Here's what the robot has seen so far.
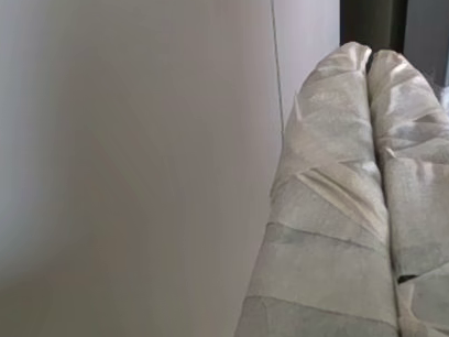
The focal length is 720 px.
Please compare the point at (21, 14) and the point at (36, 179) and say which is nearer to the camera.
the point at (21, 14)
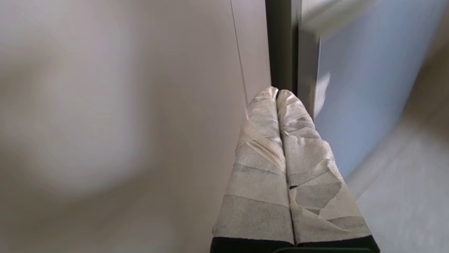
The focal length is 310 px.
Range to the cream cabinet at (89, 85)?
36.3 cm
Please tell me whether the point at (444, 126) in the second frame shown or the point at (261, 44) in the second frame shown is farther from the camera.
the point at (444, 126) in the second frame shown
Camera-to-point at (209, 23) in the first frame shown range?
47.5 cm
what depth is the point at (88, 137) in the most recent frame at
40.3 cm
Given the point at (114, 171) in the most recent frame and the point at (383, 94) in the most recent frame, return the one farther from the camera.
the point at (383, 94) in the most recent frame
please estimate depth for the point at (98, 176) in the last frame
45.0 cm
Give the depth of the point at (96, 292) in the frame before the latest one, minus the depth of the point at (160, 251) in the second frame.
-11.8 cm
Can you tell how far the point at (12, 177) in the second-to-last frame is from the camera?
45.2 cm
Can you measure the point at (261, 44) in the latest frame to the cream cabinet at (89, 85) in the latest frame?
28.7 cm
